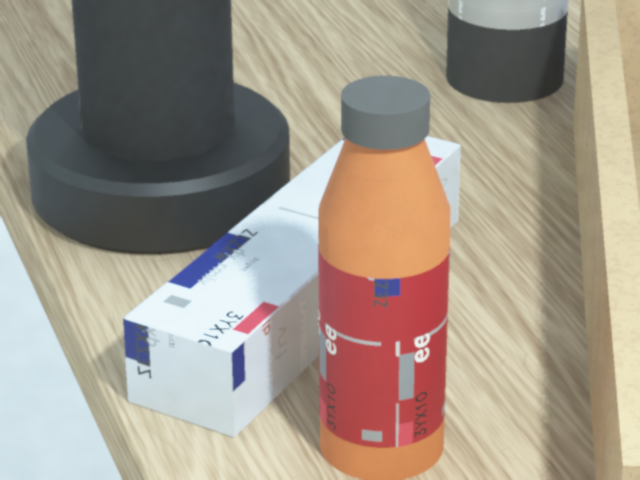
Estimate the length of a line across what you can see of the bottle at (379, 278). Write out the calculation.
Physical size: about 4.5 cm
Endpoints: (318, 278), (448, 278)
Size in the image = 448 - 318 = 130 px
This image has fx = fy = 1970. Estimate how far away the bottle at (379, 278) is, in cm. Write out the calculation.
Depth = focal length * physical size / size in the image = 1970 * 4.5 / 130 = 68.2 cm
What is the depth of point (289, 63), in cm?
102.0
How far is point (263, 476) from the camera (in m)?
0.71
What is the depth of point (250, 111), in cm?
89.3
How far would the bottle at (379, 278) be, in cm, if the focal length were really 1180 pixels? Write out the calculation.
Depth = focal length * physical size / size in the image = 1180 * 4.5 / 130 = 40.8 cm
